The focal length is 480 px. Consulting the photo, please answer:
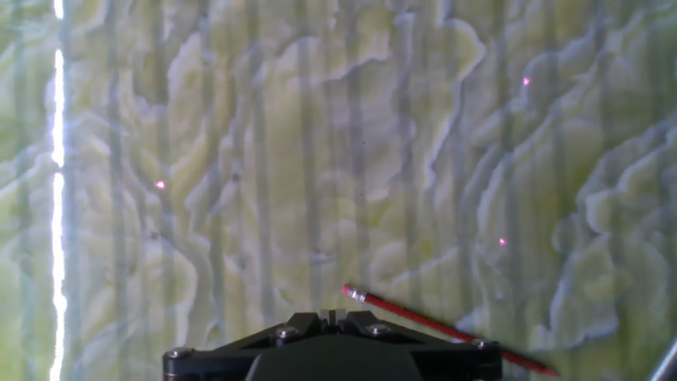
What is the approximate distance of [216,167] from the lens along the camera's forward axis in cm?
39.9

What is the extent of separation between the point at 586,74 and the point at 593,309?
190mm

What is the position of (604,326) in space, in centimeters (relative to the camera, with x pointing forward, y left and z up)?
(38.3, -21.0, -11.2)

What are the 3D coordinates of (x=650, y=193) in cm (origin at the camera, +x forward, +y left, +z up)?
(38.6, -24.8, -0.6)

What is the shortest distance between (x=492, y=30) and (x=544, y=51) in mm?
46

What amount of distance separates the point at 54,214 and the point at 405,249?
0.965 ft

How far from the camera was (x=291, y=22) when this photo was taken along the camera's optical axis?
1.314ft

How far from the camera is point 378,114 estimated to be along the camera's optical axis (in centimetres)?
39.6

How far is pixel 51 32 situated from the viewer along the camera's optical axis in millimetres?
407

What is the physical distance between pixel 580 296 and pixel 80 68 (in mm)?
452

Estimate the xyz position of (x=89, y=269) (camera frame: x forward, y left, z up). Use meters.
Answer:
(0.399, 0.210, -0.069)

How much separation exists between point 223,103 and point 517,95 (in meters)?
0.24

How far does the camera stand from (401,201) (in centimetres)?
39.3

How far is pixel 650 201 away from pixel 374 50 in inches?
9.98

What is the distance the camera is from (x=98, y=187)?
40.1cm

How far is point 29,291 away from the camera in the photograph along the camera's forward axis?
15.73 inches

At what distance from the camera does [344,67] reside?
398 millimetres

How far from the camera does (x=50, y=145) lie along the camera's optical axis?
1.324 feet
